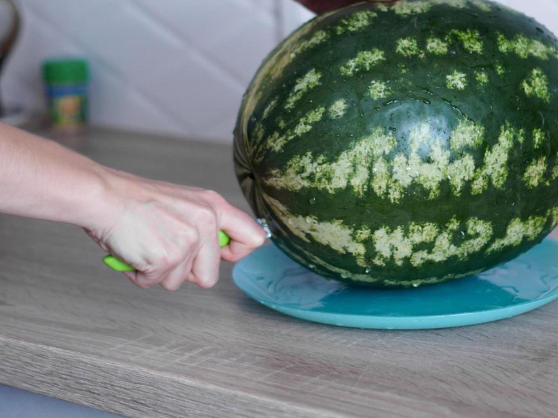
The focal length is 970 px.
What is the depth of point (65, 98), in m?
1.859
